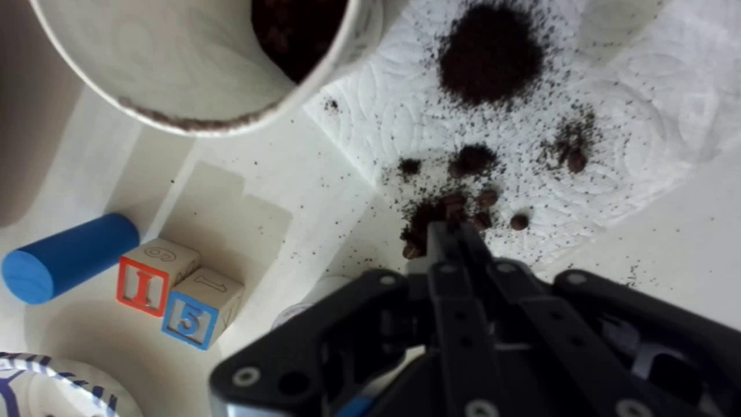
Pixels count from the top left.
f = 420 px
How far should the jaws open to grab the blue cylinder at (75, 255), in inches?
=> 1.1 in
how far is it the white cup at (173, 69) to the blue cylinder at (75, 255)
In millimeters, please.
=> Close to 142 mm.
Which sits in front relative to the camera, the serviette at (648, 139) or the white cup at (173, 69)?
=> I'd say the white cup.
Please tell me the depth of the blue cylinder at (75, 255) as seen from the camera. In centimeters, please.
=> 21.9 cm.
